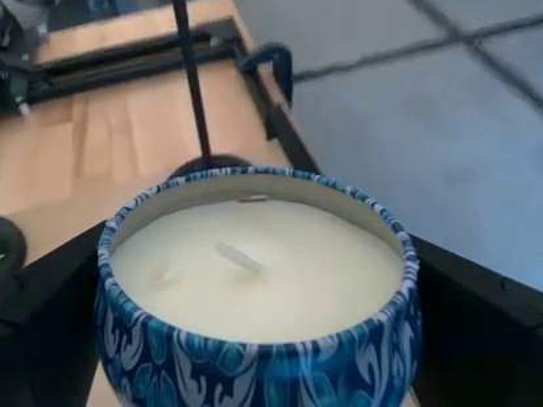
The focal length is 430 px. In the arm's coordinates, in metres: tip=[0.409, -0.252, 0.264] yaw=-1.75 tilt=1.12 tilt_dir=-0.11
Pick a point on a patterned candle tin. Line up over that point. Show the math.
Patterned candle tin: pixel (256, 281)
Going straight down, the gripper lands at: (249, 241)
Error right in the image ~ 0.002 m
Error up in the image ~ -0.021 m
Image right, in the arm's axes = (cos(yaw), sin(yaw)) = (cos(-1.75), sin(-1.75)) = (-0.178, -0.984)
Image up, in the arm's axes = (-sin(yaw), cos(yaw)) = (0.984, -0.178)
Move = error right * image right + error up * image up = 0.002 * (-0.178, -0.984) + (-0.021) * (0.984, -0.178) = (-0.021, 0.002) m
Target = tip + move = (0.409, -0.252) + (-0.021, 0.002) = (0.388, -0.250) m
Length of the move = sqrt((-0.021)**2 + 0.002**2) = 0.021 m
Lined up before the move (within 0.02 m)? 0.021 >= 0.02, so no
